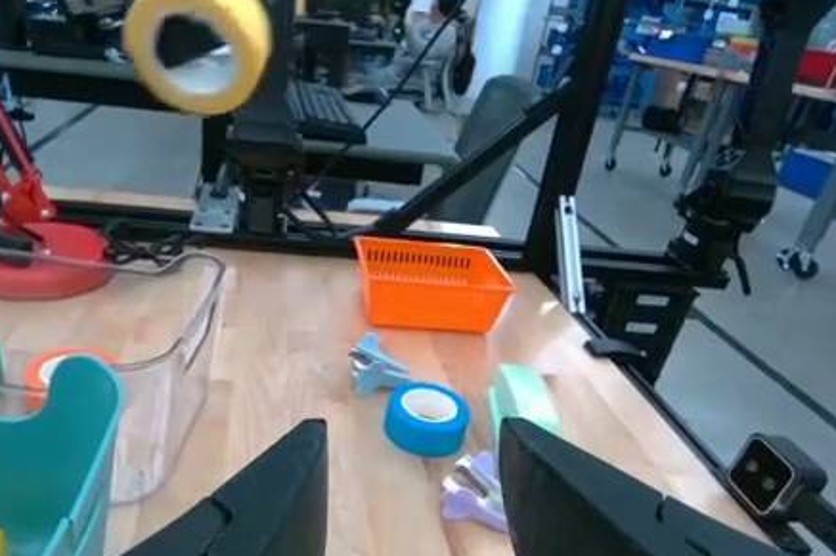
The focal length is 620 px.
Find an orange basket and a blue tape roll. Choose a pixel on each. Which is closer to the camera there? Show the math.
Orange basket: pixel (435, 285), depth ≈ 60.7 cm
Blue tape roll: pixel (427, 409), depth ≈ 46.4 cm
Depths: 46.4 < 60.7
Answer: blue tape roll
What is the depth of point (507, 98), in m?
1.481
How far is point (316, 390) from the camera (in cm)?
51.0
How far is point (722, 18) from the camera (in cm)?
458.5
